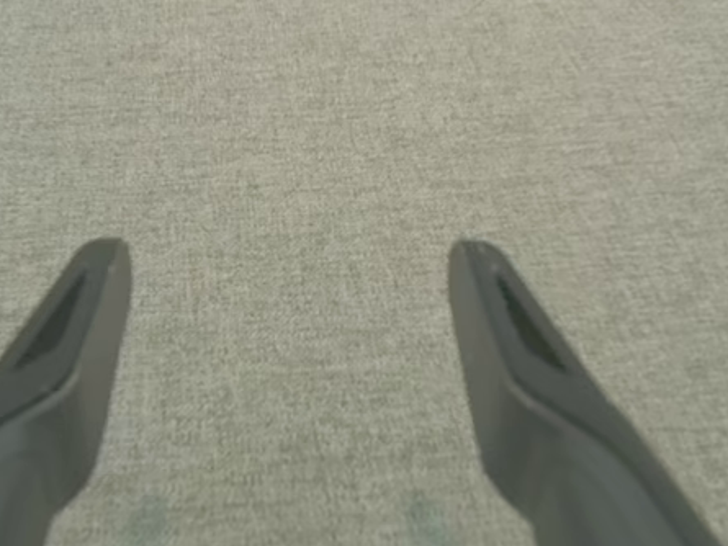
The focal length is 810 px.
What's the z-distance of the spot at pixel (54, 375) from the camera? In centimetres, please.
Roughly 7.8 cm
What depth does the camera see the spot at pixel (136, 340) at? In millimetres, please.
Roughly 158 mm
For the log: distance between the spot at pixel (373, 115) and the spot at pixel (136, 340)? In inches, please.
Roughly 3.4 in
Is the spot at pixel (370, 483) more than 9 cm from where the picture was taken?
Yes
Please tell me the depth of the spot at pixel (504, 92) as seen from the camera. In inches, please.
Roughly 8.4 in
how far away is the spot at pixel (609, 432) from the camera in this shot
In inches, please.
Roughly 3.1 in
